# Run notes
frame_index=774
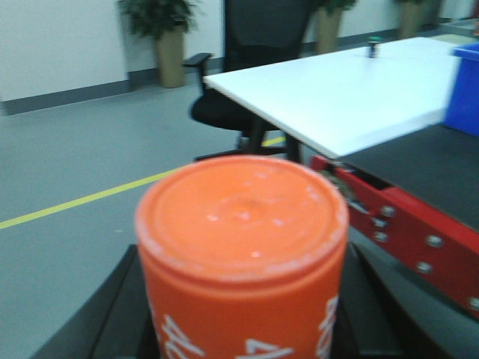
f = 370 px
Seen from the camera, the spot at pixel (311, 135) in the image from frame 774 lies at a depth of 89 centimetres.
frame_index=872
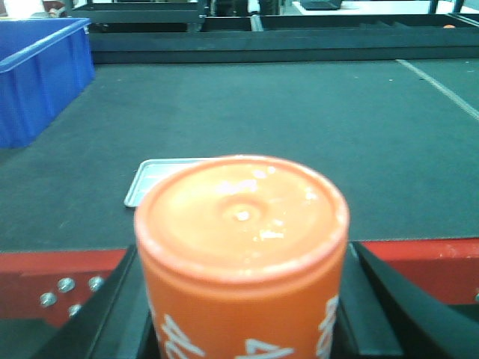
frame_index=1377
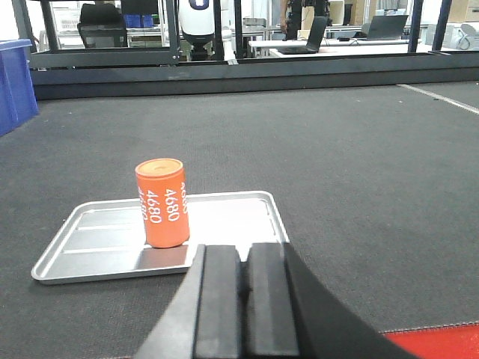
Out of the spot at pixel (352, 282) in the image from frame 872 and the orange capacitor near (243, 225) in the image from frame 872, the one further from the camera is the spot at pixel (352, 282) in the image from frame 872.
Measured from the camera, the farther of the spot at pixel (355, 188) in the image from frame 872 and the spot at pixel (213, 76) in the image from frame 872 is the spot at pixel (213, 76) in the image from frame 872.
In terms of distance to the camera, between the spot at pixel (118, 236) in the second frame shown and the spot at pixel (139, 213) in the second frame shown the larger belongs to the spot at pixel (118, 236) in the second frame shown.
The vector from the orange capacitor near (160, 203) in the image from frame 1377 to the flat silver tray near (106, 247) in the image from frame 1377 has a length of 8 centimetres.
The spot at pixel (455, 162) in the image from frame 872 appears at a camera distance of 67 centimetres.
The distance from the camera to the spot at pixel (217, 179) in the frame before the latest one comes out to 10 centimetres.
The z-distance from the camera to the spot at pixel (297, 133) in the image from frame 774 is 93 centimetres.
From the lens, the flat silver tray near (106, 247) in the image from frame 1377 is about 39 centimetres away.
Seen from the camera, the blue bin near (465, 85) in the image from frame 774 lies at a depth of 79 centimetres.
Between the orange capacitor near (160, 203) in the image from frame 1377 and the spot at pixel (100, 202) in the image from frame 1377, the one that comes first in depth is the orange capacitor near (160, 203) in the image from frame 1377.
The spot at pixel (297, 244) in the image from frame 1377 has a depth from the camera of 39 centimetres.
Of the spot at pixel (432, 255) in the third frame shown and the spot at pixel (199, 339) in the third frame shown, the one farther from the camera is the spot at pixel (432, 255) in the third frame shown.
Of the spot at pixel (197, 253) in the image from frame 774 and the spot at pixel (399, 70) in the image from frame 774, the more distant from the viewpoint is the spot at pixel (399, 70) in the image from frame 774.
